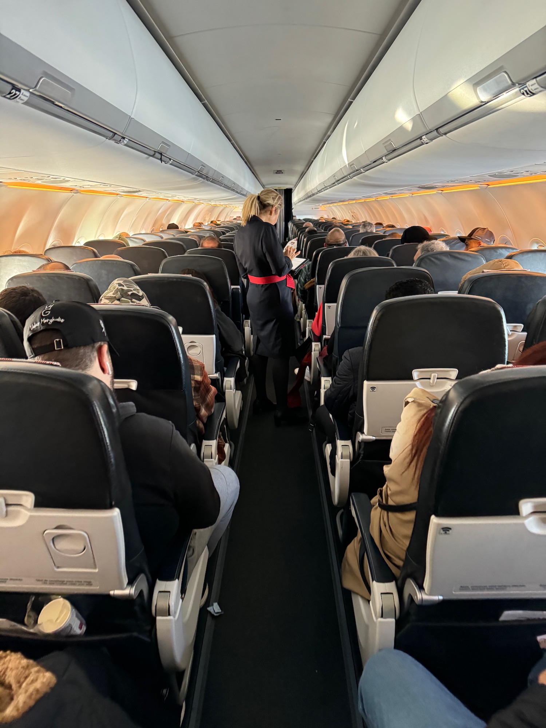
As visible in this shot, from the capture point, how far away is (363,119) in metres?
5.59

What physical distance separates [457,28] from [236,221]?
2701cm

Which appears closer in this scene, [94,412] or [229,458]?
[94,412]

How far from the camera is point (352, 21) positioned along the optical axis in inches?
157

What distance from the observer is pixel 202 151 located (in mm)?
6625

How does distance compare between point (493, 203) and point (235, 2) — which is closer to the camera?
point (235, 2)

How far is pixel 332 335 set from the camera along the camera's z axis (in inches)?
140

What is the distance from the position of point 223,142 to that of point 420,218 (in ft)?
26.7

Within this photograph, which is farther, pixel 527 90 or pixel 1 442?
pixel 527 90

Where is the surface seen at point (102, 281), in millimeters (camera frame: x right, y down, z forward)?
(-1794, -869, 4422)

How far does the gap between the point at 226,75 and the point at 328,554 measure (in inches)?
224

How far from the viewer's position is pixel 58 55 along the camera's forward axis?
2371 mm

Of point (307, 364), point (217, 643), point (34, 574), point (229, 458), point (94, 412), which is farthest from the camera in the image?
point (307, 364)

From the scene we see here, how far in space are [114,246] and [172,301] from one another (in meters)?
5.29

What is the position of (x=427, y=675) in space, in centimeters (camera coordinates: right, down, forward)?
(44, 90, 120)

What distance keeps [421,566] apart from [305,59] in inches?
216

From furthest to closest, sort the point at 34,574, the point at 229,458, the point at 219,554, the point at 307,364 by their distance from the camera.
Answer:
the point at 307,364, the point at 229,458, the point at 219,554, the point at 34,574

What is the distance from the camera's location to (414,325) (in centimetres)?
193

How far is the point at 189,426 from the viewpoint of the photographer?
85.0 inches

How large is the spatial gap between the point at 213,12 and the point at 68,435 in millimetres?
4259

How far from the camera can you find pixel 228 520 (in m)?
2.11

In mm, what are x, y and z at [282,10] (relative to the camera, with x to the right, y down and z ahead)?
(81, -3095, 3674)

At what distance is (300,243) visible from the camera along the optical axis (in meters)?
11.2
